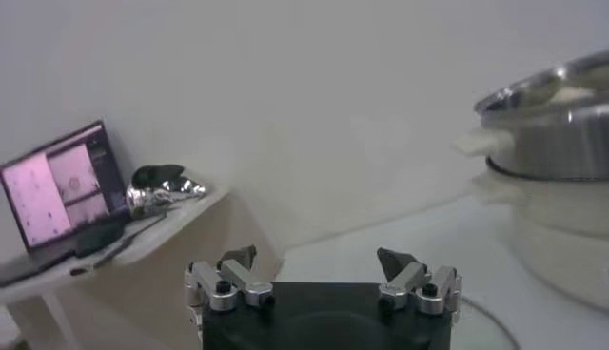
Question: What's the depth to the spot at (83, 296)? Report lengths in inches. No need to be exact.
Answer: It's about 35 inches away.

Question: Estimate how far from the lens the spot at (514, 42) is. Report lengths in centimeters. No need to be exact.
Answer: Depth: 63 centimeters.

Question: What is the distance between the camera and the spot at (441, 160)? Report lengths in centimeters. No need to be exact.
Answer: I'd estimate 69 centimeters.

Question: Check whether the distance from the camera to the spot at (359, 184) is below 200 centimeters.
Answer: Yes

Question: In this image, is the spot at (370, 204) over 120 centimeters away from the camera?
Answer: No

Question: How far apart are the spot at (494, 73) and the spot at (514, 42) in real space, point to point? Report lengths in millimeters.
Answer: That's roughly 68 millimeters.

